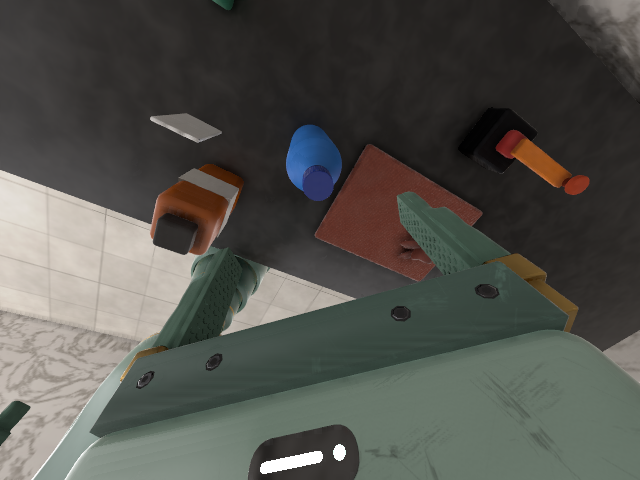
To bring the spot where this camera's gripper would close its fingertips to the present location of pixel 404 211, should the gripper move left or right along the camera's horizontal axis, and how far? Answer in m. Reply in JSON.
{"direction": "right", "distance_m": 0.052}

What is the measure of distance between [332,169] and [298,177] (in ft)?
0.140

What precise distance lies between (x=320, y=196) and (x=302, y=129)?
0.206 m

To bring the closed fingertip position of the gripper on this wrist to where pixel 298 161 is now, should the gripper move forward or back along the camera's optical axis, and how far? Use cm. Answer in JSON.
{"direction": "forward", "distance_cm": 12.8}

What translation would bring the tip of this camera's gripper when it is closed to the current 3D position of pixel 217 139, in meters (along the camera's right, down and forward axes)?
(-0.196, -0.192, 0.300)

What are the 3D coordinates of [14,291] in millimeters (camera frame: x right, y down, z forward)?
(-2195, 370, 1673)

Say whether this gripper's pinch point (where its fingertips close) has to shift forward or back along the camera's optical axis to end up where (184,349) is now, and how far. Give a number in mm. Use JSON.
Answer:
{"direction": "back", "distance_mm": 83}

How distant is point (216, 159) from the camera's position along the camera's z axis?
1.546ft

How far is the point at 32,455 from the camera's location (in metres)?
1.320

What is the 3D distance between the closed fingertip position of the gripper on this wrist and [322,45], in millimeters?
402

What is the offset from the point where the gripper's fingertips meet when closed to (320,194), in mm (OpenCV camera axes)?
(4, -44, 89)

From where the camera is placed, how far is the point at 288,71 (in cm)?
40.6

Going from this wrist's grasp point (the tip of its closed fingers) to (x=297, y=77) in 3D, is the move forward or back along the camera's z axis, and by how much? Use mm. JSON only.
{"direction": "forward", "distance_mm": 259}

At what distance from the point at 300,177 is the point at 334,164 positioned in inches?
1.80

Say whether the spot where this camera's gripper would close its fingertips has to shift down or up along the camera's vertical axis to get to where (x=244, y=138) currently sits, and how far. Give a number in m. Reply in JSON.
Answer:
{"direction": "up", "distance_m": 0.195}

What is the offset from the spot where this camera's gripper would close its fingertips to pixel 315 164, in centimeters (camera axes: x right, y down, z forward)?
(-0.2, -8.2, 11.0)

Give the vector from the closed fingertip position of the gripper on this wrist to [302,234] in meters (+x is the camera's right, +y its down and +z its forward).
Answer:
(-0.039, -0.010, 0.420)

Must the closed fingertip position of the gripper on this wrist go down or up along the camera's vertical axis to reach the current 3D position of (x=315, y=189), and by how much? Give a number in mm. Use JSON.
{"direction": "up", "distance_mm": 48}

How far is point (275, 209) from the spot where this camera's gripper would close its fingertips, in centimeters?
40.0

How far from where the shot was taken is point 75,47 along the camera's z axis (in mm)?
372
